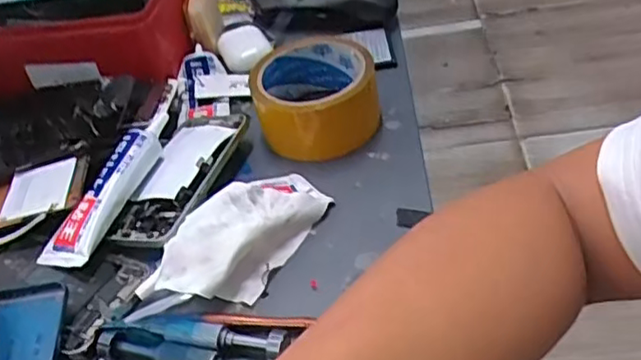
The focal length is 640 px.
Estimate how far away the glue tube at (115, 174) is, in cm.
47.7
